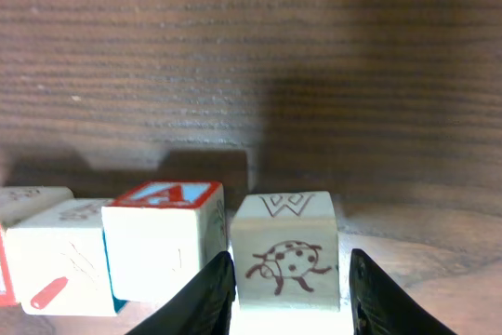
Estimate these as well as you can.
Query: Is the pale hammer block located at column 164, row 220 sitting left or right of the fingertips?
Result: Left.
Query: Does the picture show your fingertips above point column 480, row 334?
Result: Yes.
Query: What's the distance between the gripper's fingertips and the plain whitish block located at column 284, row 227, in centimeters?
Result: 2.0 cm.
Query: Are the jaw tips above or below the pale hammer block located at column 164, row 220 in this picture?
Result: Below.
